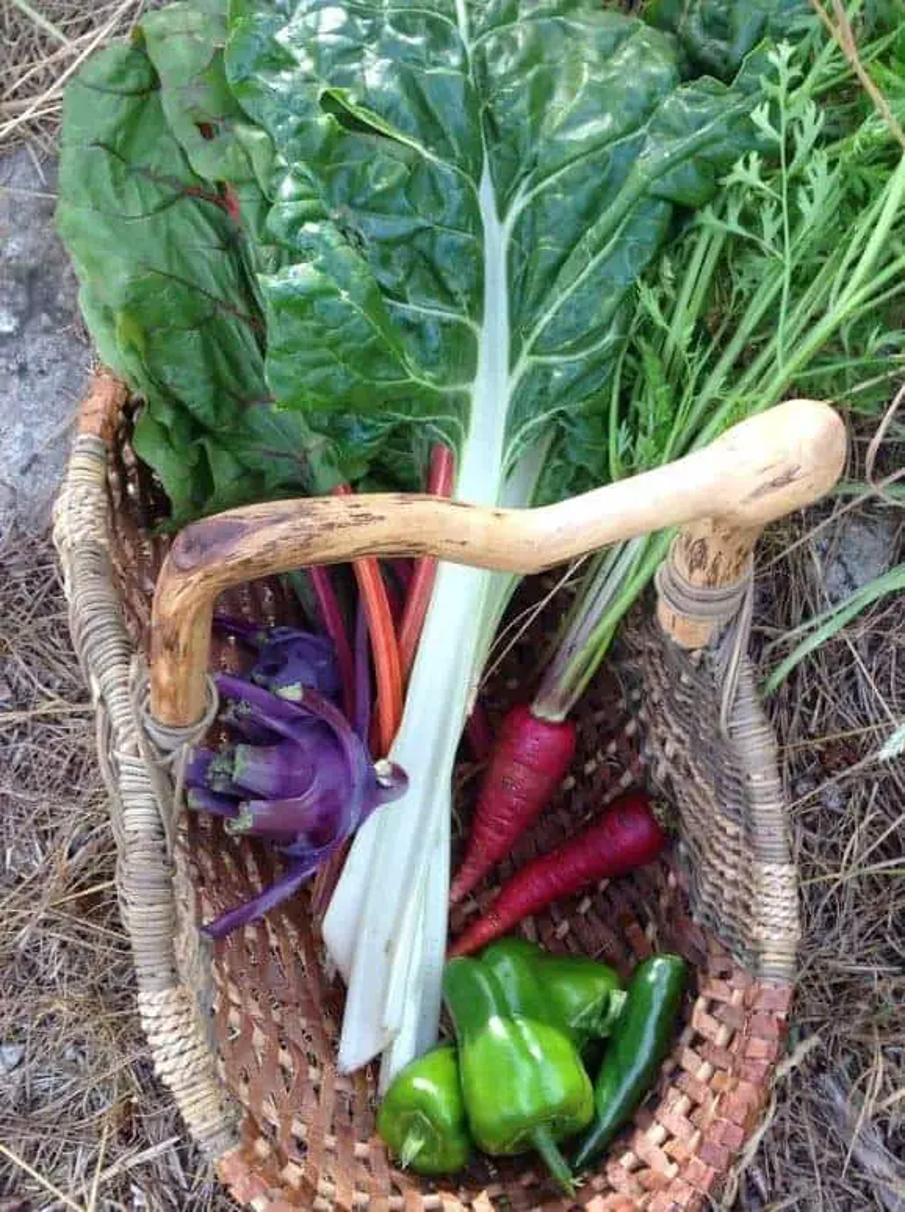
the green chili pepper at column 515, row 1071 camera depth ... 82.5 cm
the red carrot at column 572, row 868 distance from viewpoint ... 91.5 cm
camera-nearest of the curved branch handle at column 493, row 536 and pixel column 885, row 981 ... the curved branch handle at column 493, row 536
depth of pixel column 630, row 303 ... 82.2 cm
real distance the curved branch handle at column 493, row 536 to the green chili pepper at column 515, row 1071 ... 26.4 cm
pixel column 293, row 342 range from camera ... 78.2 cm
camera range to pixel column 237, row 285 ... 86.1 cm
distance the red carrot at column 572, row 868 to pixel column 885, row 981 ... 17.2 cm
